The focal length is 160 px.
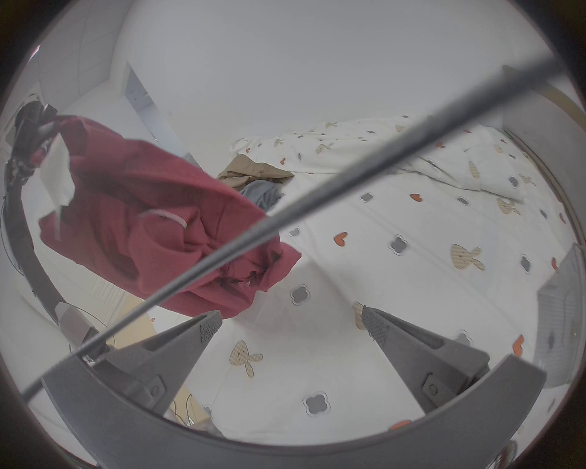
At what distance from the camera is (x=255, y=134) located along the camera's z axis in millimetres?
1211

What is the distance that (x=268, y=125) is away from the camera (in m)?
1.097

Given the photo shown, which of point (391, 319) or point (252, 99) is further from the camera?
point (252, 99)

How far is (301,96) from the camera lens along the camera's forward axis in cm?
82.6

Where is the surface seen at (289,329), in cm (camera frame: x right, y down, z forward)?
(-0.7, 19.3, 29.4)

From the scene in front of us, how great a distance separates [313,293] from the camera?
0.326m

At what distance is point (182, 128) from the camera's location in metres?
1.465

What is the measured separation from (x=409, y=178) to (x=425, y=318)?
41.7cm

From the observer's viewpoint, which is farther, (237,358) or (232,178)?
(232,178)

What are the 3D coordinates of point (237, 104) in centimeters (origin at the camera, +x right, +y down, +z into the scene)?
(-45.2, -105.7, 102.8)

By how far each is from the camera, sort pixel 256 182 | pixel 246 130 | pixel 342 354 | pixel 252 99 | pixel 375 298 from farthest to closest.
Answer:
pixel 246 130
pixel 252 99
pixel 256 182
pixel 375 298
pixel 342 354

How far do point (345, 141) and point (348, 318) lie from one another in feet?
2.090

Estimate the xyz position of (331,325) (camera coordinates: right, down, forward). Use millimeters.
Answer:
(72, 172, 270)

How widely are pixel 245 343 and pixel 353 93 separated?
121.8 centimetres

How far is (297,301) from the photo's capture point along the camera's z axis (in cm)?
33.0

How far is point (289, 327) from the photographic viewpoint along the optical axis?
0.297 m

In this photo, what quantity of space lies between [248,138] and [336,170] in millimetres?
986

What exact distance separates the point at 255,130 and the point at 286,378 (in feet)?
4.977

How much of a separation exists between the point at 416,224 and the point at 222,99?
160.1 cm

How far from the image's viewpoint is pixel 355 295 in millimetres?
289

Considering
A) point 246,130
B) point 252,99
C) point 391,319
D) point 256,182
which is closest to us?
point 391,319

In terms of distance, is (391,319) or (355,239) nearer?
(391,319)

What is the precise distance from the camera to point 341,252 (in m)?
0.365
